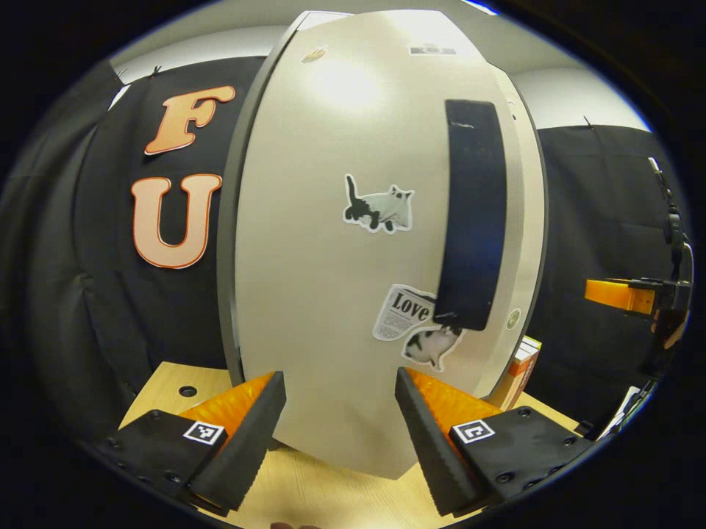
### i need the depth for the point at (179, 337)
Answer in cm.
58.6 centimeters

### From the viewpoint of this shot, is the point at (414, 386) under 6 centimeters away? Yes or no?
no

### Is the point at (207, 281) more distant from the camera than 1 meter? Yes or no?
no

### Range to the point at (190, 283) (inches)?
22.7 inches

